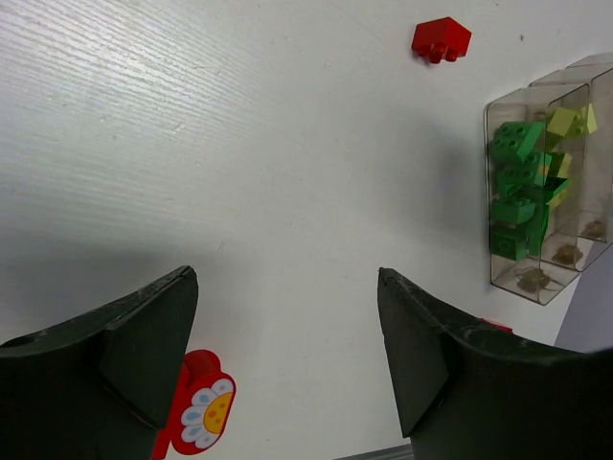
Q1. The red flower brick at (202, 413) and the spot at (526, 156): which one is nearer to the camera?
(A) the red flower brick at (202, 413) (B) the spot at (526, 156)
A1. (A) the red flower brick at (202, 413)

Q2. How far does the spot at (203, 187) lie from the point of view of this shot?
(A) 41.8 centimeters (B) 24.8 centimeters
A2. (B) 24.8 centimeters

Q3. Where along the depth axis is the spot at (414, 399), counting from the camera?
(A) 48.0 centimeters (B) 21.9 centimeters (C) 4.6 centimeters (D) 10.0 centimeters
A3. (D) 10.0 centimeters

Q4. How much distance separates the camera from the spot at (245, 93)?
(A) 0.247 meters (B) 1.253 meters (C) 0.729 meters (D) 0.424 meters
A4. (A) 0.247 meters

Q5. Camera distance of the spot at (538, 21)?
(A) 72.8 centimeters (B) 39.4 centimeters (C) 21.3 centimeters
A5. (B) 39.4 centimeters

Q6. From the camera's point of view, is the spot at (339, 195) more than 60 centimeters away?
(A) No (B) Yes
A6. (A) No

